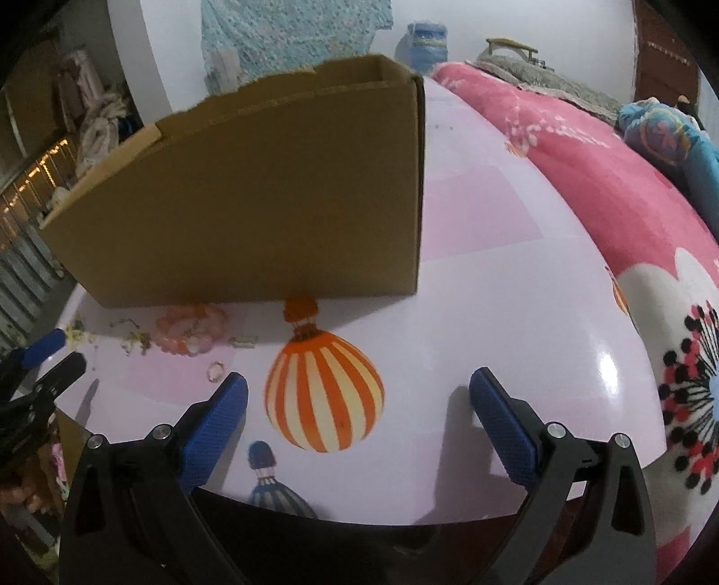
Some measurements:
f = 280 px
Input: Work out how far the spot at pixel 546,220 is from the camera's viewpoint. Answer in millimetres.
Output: Approx. 162 millimetres
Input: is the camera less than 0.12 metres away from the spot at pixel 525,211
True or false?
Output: False
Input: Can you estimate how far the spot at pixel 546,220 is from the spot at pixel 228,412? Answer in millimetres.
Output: Approx. 225 millimetres
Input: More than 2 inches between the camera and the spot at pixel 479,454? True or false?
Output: True
